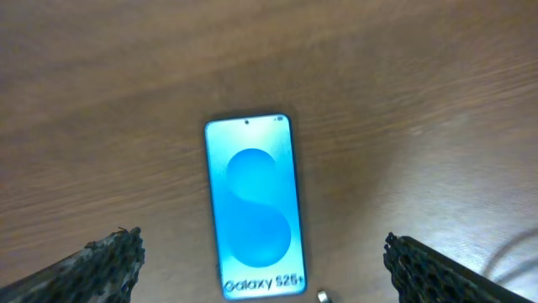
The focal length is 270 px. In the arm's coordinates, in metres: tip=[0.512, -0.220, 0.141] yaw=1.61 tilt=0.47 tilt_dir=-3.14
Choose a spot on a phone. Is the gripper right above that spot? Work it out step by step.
Phone: at (249, 144)
Where the gripper would land: (265, 193)
Error right in the picture ≈ -0.014 m
Error up in the picture ≈ 0.042 m
Picture right, in the arm's axes = (cos(yaw), sin(yaw)) = (cos(1.61), sin(1.61)) = (-0.039, 0.999)
Picture up, in the arm's axes = (-sin(yaw), cos(yaw)) = (-0.999, -0.039)
Move = error right * picture right + error up * picture up = -0.014 * (-0.039, 0.999) + 0.042 * (-0.999, -0.039) = (-0.041, -0.016) m
Target = tip + move = (0.512, -0.220) + (-0.041, -0.016) = (0.471, -0.236) m
Distance to move = sqrt((-0.041)^2 + (-0.016)^2) = 0.044 m
Lined up (within 0.02 m)? 0.044 >= 0.02, so no
